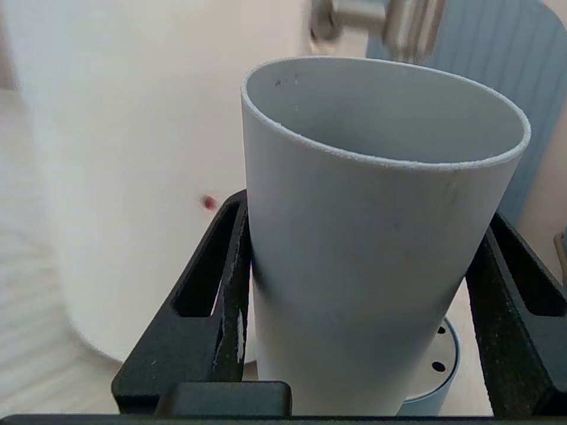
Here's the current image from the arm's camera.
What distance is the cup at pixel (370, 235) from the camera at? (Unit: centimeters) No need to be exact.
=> 8 cm
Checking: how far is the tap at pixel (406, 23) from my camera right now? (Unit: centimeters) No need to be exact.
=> 18 cm
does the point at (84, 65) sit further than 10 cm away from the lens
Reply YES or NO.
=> YES
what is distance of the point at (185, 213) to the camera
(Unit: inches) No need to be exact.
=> 8 in
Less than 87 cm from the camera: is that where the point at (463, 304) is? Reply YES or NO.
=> YES
